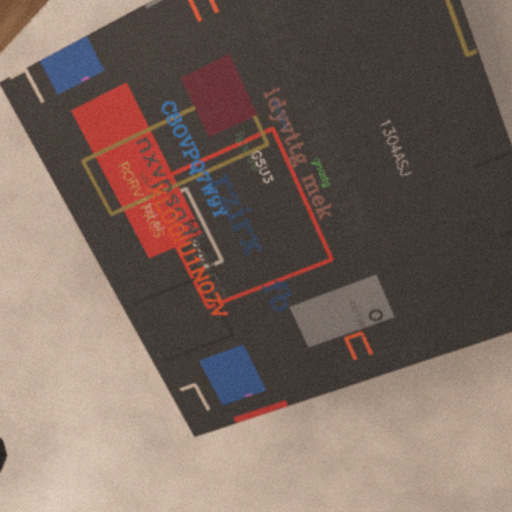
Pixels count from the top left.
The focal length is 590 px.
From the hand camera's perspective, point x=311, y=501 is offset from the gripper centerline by thirty-one centimetres down.
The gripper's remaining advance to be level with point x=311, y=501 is twenty-four centimetres.
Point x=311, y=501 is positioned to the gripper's right.
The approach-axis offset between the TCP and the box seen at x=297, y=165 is nineteen centimetres.
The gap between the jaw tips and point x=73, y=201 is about twenty-three centimetres.
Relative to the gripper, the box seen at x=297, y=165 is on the right.
